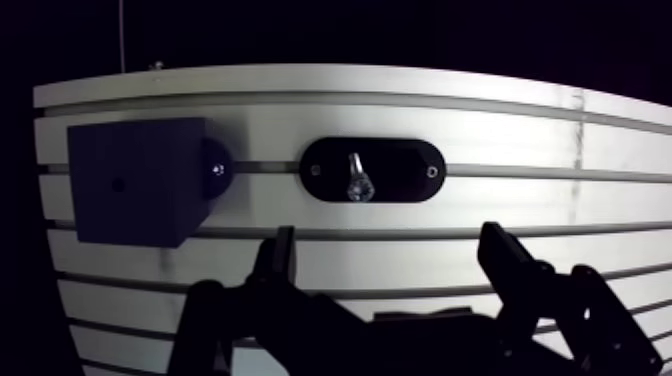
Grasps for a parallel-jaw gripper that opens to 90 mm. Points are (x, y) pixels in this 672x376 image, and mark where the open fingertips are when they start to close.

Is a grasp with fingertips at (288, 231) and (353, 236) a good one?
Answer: No

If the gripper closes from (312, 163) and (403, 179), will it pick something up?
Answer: Yes

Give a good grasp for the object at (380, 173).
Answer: [[343, 220], [363, 132]]

